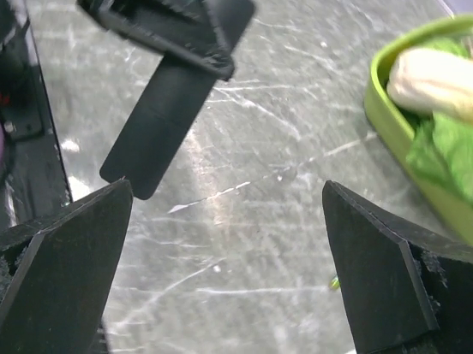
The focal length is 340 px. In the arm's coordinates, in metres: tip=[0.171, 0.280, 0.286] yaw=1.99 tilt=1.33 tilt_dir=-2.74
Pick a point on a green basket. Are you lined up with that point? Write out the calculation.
Green basket: pixel (466, 221)
Going straight down, the gripper lands at: (211, 265)
Gap right in the picture ≈ 0.306 m
Gap up in the picture ≈ 0.052 m
Picture right, in the arm's axes = (cos(yaw), sin(yaw)) = (cos(1.99), sin(1.99)) = (-0.407, 0.913)
Picture up, in the arm's axes = (-sin(yaw), cos(yaw)) = (-0.913, -0.407)
Move = gap right × picture right + gap up × picture up = 0.306 × (-0.407, 0.913) + 0.052 × (-0.913, -0.407) = (-0.172, 0.258) m
Goal = tip + move = (0.171, 0.280) + (-0.172, 0.258) = (-0.001, 0.538) m
Length of the move = √((-0.172)² + 0.258²) = 0.310 m
Lined up (within 0.02 m)? 0.310 ≥ 0.02, so no
